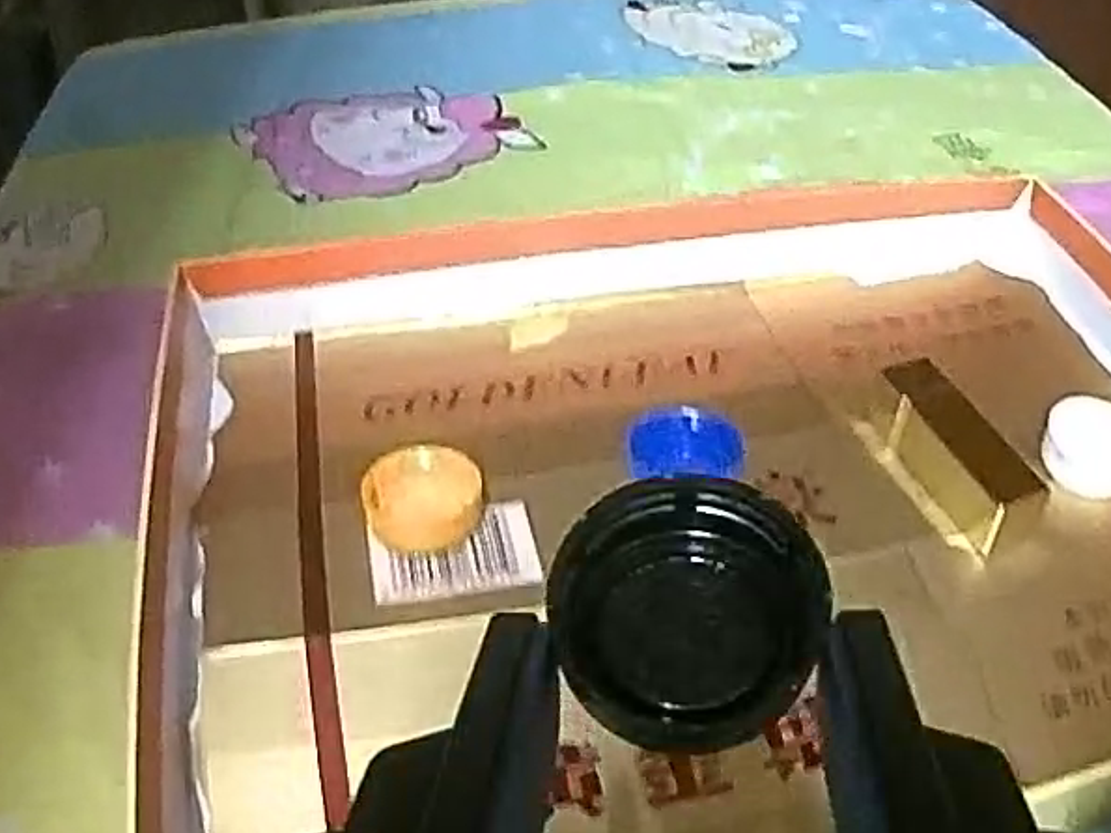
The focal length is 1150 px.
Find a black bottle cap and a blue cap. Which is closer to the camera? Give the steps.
Black bottle cap: pixel (689, 609), depth: about 11.8 cm
Blue cap: pixel (684, 441), depth: about 29.6 cm
Depths: 11.8 < 29.6
Closer: black bottle cap
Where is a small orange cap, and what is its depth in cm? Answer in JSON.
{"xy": [422, 497], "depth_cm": 27.7}
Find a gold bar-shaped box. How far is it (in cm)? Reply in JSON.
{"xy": [960, 479], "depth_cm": 29.3}
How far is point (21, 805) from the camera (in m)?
0.210
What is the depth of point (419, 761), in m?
0.096
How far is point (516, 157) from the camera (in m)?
0.465
